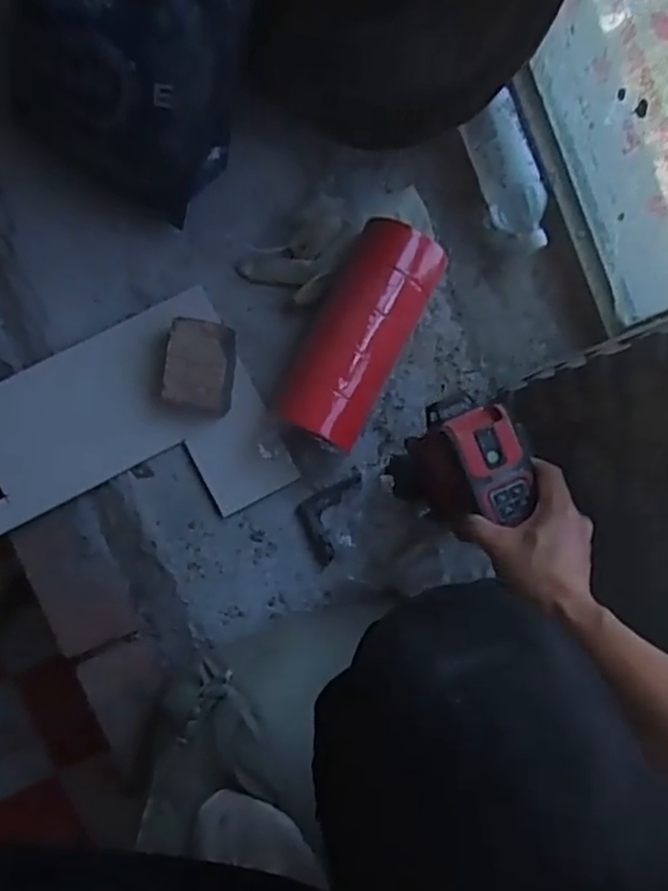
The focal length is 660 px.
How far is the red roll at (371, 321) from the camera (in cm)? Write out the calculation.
Edge pixels: (411, 225), (304, 433)
Real size: about 25.7 cm
Apparent size = sqrt((411 - 304)^2 + (433 - 225)^2) = 234 px
Distance from the camera = focal length * real size / apparent size = 660 * 25.7 / 234 = 72.5 cm
